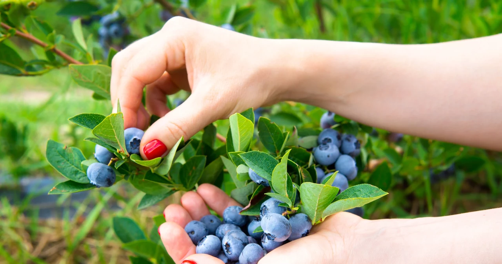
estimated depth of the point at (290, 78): 17 inches
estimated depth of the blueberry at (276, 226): 12 inches
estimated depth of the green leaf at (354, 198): 11 inches
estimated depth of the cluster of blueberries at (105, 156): 14 inches
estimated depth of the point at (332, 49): 17 inches
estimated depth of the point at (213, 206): 15 inches
